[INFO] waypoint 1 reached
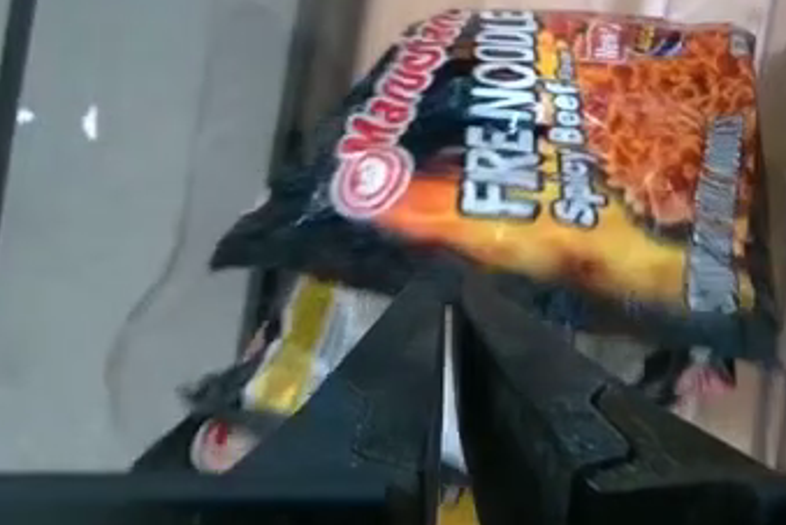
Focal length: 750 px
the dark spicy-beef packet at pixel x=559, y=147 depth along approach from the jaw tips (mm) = 83
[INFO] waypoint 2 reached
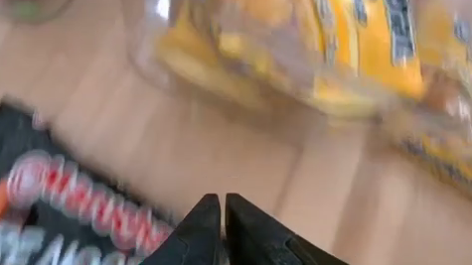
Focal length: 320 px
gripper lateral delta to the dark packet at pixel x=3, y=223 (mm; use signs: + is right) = -95
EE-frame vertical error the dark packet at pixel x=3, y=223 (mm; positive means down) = +23
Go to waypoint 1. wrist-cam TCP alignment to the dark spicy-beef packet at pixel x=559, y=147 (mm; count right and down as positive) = +31, -1
